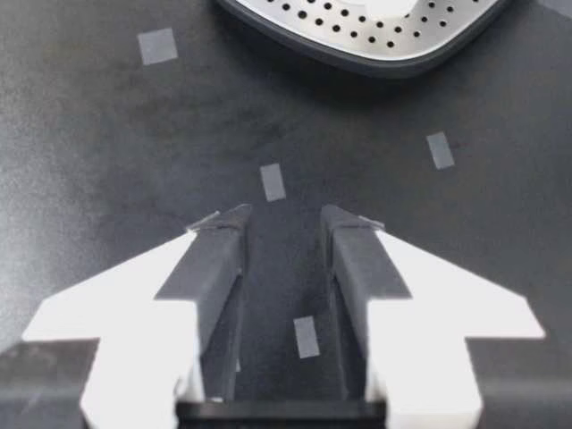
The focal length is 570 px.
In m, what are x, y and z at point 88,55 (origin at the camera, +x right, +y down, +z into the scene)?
(-0.106, -0.091, 0.309)

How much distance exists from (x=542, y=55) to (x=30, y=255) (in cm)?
29.0

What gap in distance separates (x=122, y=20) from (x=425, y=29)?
16.3 centimetres

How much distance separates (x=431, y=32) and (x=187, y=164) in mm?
139

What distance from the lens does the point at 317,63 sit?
309 mm

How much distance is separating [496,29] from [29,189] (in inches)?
10.42

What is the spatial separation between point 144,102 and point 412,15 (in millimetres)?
145

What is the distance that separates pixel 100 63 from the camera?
30.9 centimetres

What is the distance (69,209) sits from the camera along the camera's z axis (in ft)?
0.95

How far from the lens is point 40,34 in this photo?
0.31 m

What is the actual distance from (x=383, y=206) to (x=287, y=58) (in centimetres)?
9.7

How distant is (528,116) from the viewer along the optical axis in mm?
303

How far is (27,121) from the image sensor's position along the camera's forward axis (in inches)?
11.85

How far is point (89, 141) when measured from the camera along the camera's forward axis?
29.9 centimetres

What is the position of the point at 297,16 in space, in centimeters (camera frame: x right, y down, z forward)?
(0.7, -10.2, 28.1)

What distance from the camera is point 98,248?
0.940 feet

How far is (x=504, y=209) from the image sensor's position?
0.29 meters

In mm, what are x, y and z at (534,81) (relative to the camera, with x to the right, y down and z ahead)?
(135, -76, 307)
